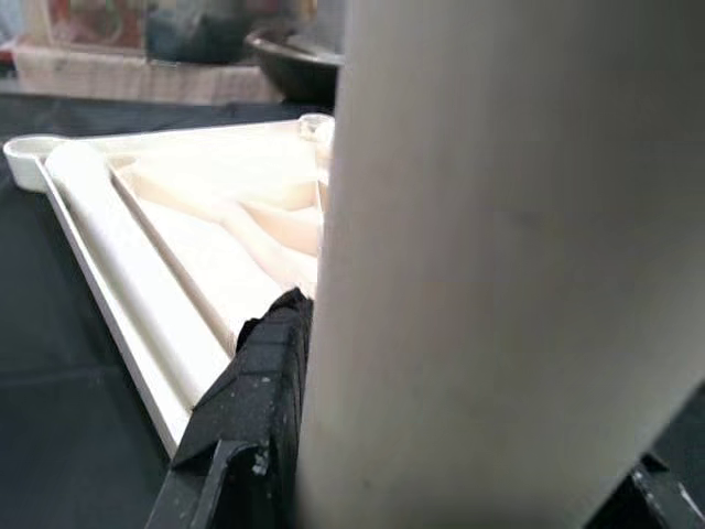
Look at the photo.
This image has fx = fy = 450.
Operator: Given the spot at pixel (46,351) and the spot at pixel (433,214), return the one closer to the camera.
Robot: the spot at pixel (433,214)
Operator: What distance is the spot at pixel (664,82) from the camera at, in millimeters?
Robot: about 41 mm
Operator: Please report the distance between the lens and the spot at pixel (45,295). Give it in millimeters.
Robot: about 302 mm
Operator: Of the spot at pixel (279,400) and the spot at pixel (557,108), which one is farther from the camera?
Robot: the spot at pixel (279,400)
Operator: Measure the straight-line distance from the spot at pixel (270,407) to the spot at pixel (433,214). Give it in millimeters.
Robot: about 35 mm
